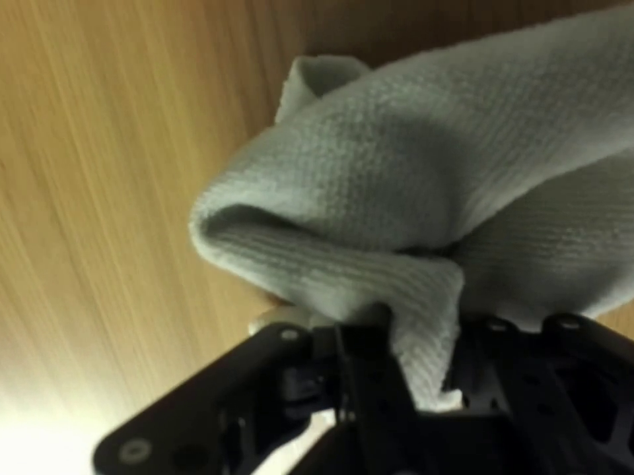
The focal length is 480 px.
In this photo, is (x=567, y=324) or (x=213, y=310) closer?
(x=567, y=324)

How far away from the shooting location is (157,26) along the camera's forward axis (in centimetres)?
15.4

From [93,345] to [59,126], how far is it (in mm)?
109

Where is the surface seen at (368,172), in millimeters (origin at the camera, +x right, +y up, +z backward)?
(12, 16, -121)

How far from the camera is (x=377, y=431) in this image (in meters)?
0.082

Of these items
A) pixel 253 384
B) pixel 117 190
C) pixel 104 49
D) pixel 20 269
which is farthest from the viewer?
pixel 20 269

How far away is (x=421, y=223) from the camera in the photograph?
0.127m

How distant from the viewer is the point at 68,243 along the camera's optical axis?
0.653 feet

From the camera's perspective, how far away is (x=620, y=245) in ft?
0.440

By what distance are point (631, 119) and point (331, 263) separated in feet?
0.239

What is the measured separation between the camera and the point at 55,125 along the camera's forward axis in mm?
174

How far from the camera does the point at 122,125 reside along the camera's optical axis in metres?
0.172

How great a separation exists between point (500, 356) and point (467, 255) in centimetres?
3.7

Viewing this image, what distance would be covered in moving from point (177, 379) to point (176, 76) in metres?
0.146

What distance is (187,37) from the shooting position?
15.5cm

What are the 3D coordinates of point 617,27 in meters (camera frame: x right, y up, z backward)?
(0.063, 0.045, -0.108)

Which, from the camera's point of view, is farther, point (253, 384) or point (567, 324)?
point (567, 324)

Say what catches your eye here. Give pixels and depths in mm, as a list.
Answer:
- white cloth (406,158): 120 mm
